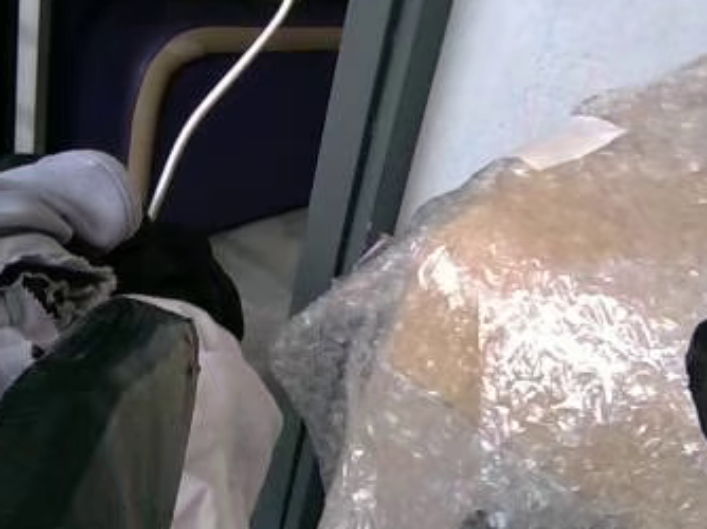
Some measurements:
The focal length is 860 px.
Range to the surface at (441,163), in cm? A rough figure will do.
~87 cm

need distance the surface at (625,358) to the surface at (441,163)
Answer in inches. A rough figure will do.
~26 in

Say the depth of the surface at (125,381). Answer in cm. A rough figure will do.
~8 cm

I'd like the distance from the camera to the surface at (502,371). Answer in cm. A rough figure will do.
~23 cm

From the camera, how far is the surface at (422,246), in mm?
~258 mm

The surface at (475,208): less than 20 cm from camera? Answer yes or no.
no

